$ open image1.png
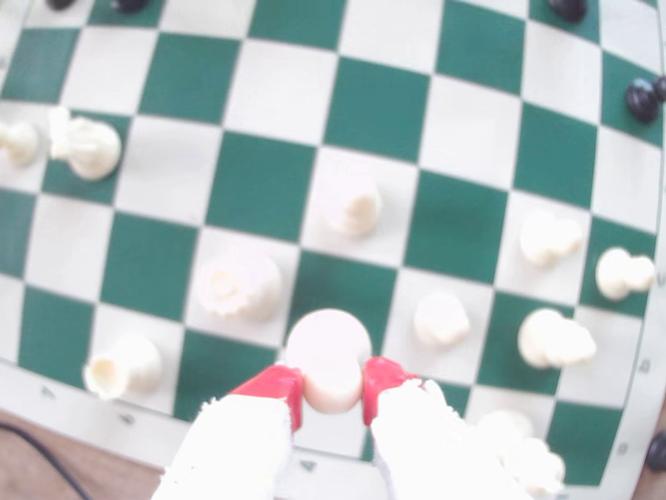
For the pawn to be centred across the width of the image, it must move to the left.
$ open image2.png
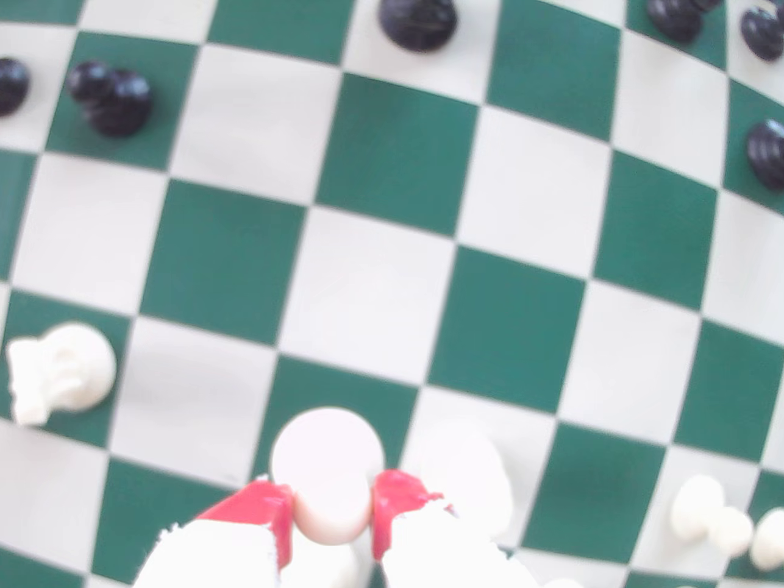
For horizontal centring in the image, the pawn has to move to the right.
